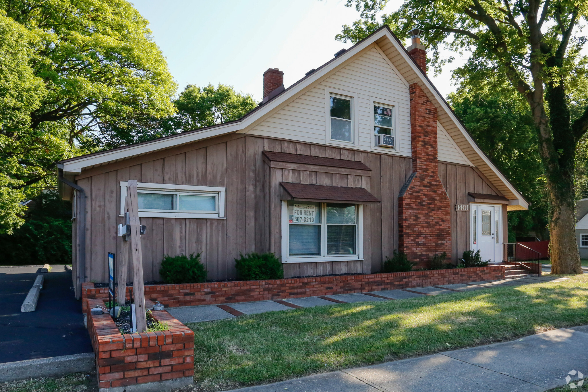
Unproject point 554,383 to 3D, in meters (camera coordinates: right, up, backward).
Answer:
(2.96, -2.13, -4.61)

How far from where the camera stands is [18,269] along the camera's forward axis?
17188 mm

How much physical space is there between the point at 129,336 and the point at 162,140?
219 inches

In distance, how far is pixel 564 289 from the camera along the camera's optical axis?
11.3 meters

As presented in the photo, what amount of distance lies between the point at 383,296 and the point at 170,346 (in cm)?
699

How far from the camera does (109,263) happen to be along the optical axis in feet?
19.5

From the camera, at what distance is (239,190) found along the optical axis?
408 inches

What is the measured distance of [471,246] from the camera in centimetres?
1498

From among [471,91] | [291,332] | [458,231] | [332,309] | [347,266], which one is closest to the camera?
[291,332]

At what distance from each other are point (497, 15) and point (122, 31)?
59.9ft

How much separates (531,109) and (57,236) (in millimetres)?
23558

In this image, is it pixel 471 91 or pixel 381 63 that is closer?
pixel 381 63

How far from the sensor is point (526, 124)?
2908 centimetres

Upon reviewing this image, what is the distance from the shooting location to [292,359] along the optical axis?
5086 millimetres

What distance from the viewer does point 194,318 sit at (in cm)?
738

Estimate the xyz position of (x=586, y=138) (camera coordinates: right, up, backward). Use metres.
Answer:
(14.08, 2.76, -19.53)

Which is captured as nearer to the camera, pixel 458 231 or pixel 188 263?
pixel 188 263

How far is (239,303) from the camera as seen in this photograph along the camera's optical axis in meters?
8.90

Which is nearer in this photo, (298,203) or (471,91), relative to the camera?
(298,203)

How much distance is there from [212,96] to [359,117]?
23.2m

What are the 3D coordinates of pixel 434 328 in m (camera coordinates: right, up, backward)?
(2.31, -2.18, -6.66)

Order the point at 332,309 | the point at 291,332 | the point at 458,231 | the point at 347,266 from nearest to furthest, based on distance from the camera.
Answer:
the point at 291,332
the point at 332,309
the point at 347,266
the point at 458,231

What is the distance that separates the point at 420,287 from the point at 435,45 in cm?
1331
